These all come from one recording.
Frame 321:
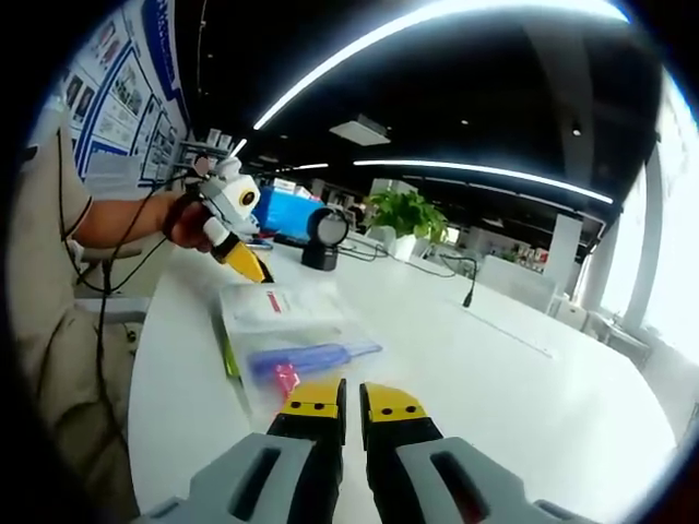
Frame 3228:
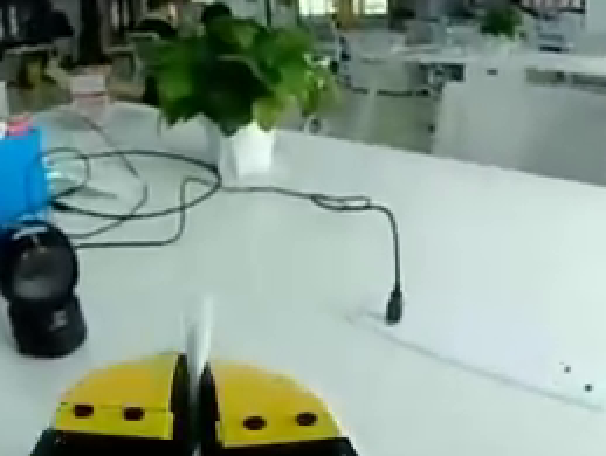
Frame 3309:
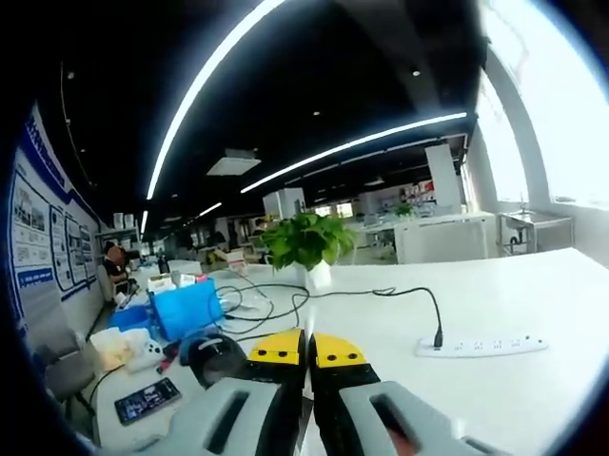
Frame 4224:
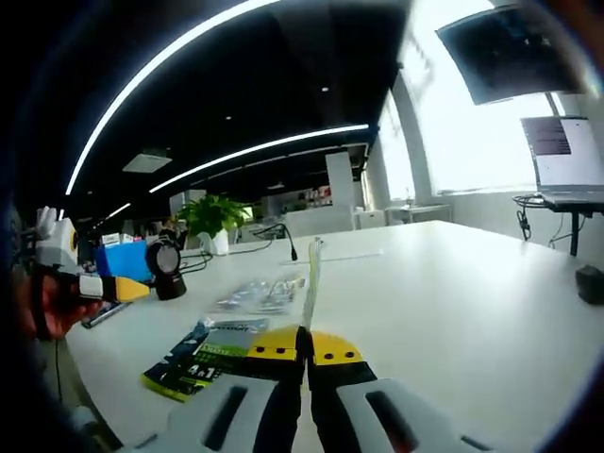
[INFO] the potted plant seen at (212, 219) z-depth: 2.9 ft
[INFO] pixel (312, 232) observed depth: 4.0 ft
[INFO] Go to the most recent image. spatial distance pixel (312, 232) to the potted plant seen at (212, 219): 2.0 ft
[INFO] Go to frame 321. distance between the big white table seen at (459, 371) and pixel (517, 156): 12.7 ft
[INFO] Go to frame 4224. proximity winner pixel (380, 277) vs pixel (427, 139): pixel (380, 277)
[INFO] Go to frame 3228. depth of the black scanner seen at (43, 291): 1.4 ft
